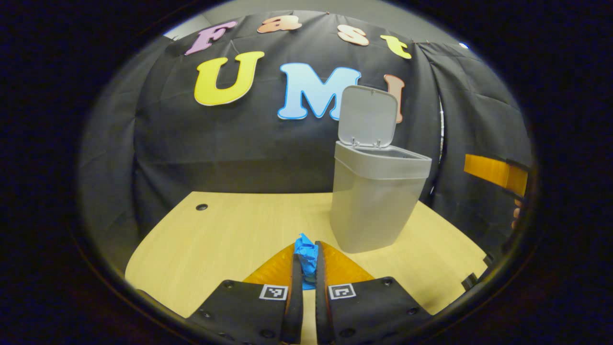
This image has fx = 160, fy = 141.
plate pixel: Not in view.
depth to the spot at pixel (x=256, y=208) (m): 0.566
pixel of the bin: (x=376, y=206)
camera depth of the spot at pixel (x=228, y=105) (m): 0.535
